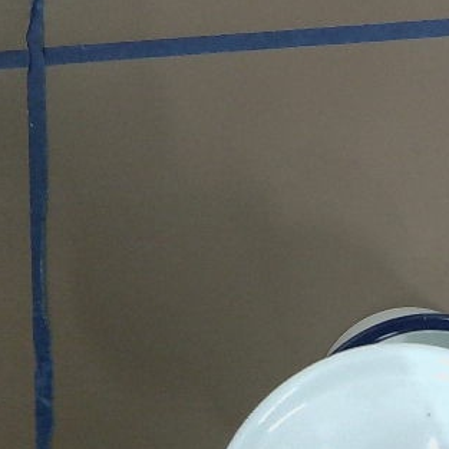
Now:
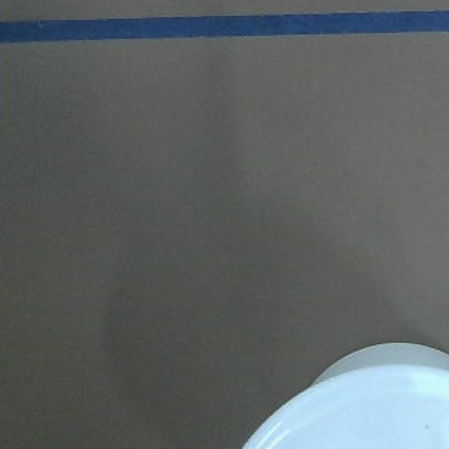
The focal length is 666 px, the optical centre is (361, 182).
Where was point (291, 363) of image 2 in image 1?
[315, 328]
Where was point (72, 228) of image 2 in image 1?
[119, 222]
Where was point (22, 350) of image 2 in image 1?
[79, 330]
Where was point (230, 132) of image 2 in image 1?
[251, 132]
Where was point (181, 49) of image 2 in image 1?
[206, 63]
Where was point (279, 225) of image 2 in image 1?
[298, 210]
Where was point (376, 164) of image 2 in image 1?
[379, 153]
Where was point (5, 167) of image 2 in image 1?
[57, 171]
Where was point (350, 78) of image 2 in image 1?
[353, 81]
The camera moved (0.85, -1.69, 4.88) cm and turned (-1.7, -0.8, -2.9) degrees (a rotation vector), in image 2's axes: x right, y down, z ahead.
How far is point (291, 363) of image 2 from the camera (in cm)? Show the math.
In image 1: (315, 328)
Lens distortion: small
With the camera's turn undone = (315, 328) rotated by (1.7, 0.8, 2.9) degrees = (318, 305)
Disparity in y = 305 - 363 = -58 px
Pixels from centre = 305 - 182 = 123 px
Depth = (focal length * move down - pixels from centre * move ahead) / disparity = (666 * (-1.69) - 123 * 4.88) / (-58) = (-1125.54 - 600.24) / (-58) = -1725.78 / (-58) = 29.8 cm
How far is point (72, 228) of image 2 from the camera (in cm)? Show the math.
In image 1: (119, 222)
Lens distortion: small
With the camera's turn undone = (119, 222) rotated by (1.7, 0.8, 2.9) degrees = (129, 190)
Disparity in x = 129 - 72 = 57 px
Pixels from centre = 129 - 361 = -232 px
Depth = (focal length * move right - pixels from centre * move ahead) / disparity = (666 * 0.85 - (-232) * 4.88) / 57 = (566.1 - (-1132.16)) / 57 = 1698.26 / 57 = 29.8 cm
